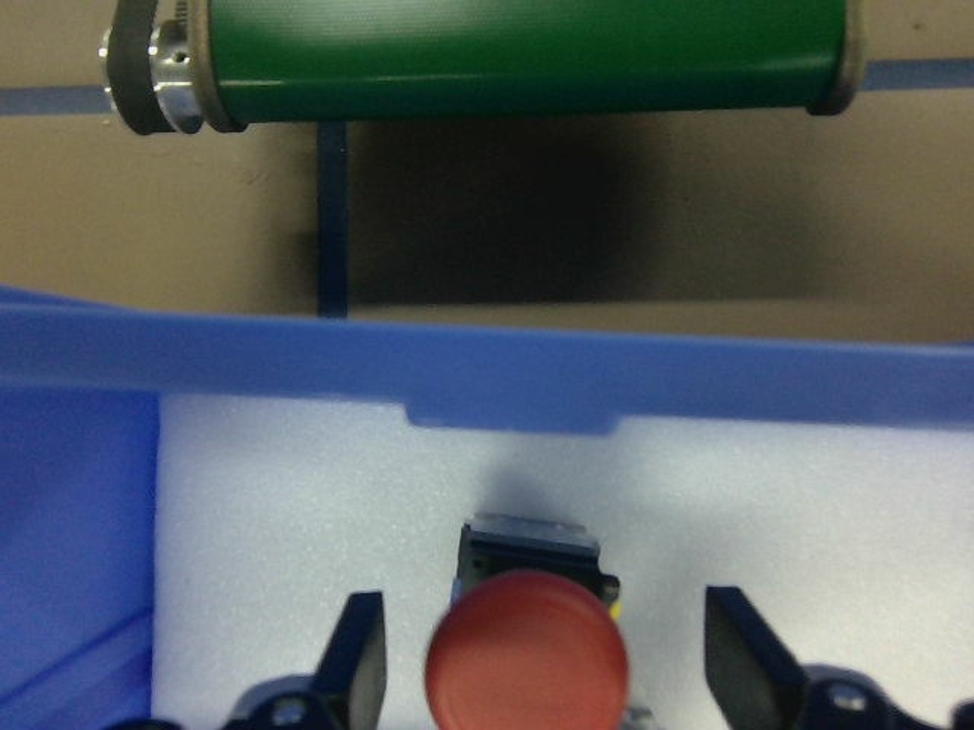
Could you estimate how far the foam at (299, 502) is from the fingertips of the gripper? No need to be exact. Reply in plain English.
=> The distance from the fingertips to the foam at (299, 502) is 9 centimeters.
